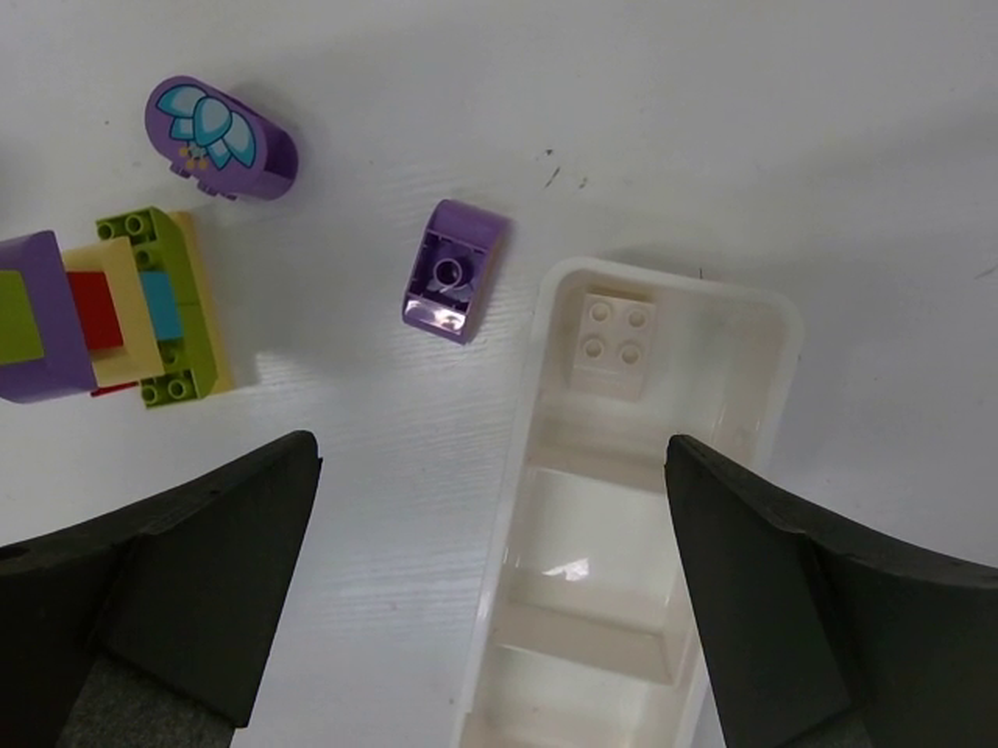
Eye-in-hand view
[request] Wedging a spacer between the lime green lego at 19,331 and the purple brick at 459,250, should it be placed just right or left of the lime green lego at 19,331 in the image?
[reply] right
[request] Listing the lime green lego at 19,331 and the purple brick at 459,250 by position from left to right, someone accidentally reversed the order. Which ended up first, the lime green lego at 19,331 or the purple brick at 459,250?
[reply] the purple brick
